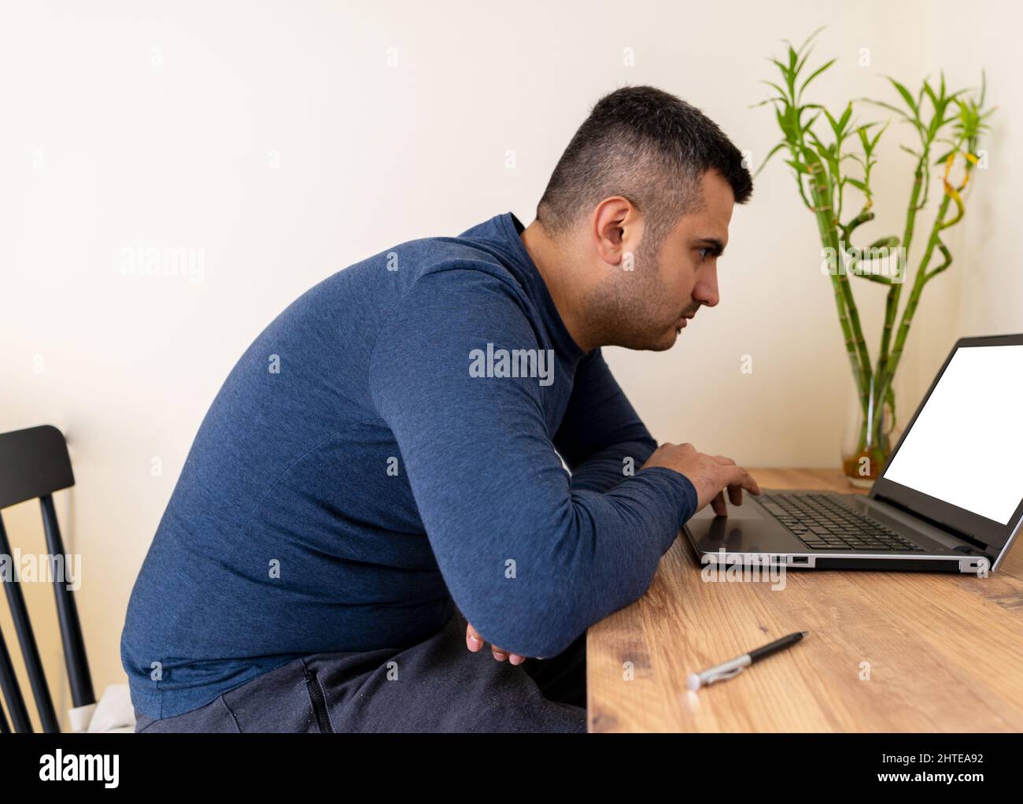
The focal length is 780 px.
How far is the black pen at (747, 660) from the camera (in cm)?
55.0
